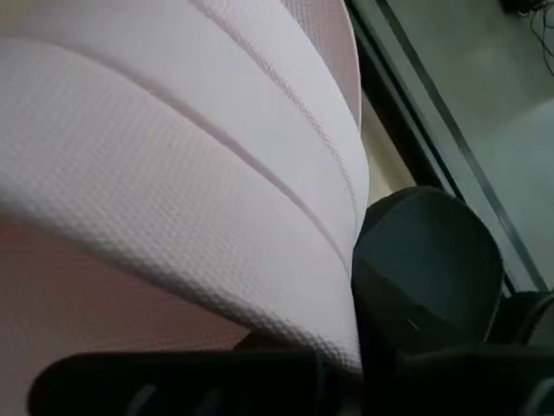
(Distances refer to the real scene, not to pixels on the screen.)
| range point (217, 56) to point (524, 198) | 215 centimetres |
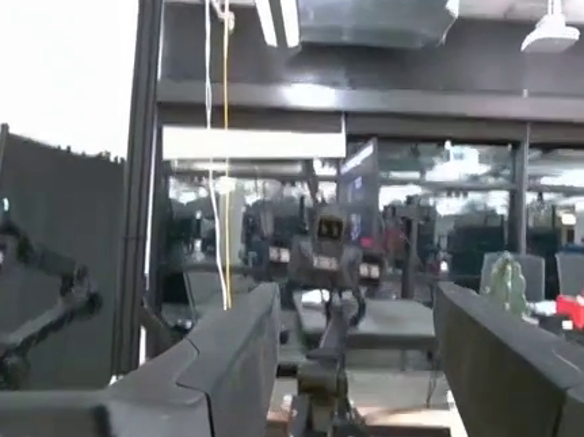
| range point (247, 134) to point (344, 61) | 102 centimetres |
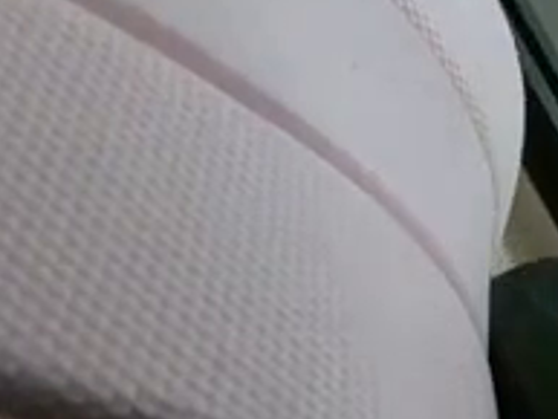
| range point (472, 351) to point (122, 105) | 4 centimetres |
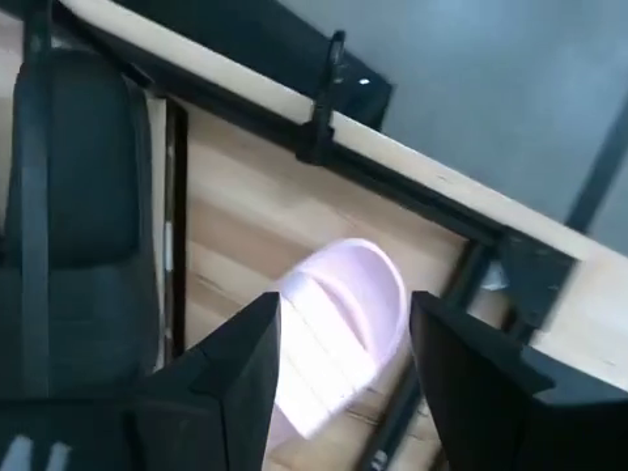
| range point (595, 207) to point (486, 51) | 40 centimetres |
